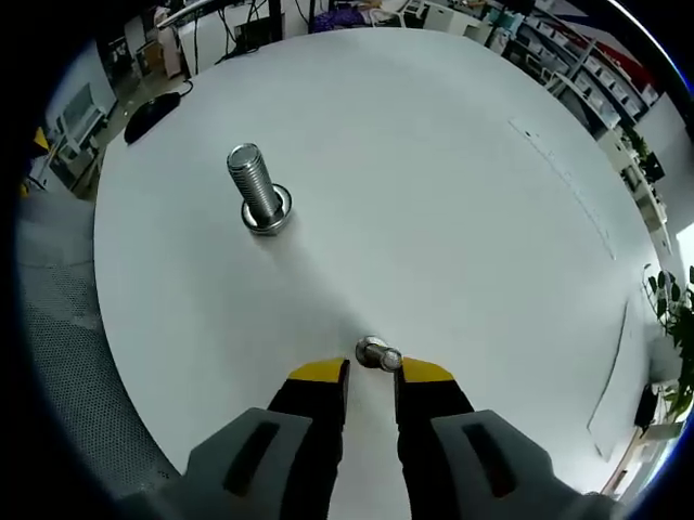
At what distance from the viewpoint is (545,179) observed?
0.218 meters

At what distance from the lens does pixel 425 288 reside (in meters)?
0.151

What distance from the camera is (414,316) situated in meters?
0.144

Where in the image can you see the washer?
[378, 353]

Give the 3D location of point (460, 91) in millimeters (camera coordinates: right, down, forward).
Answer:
(154, -262, 261)

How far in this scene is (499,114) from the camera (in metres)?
0.256

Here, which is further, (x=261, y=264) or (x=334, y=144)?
(x=334, y=144)

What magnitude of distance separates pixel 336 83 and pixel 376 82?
0.176 feet

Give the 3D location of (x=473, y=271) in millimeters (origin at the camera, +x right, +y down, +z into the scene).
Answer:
(85, 9, 159)

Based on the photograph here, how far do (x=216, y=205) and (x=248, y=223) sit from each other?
0.049 metres

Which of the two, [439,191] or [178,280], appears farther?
[439,191]

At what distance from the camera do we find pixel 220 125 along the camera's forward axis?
0.188m

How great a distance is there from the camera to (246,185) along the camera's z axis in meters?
0.106

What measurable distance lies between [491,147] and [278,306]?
27.4 cm

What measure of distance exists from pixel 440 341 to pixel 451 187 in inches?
5.06

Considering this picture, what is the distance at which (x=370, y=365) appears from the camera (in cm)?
12.4

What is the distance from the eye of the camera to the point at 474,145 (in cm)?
21.1

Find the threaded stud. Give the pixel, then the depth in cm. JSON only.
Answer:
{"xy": [258, 193], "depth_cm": 11.6}

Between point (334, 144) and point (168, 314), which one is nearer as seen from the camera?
point (168, 314)

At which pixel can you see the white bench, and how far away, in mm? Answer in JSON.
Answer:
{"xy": [455, 195], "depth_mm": 181}
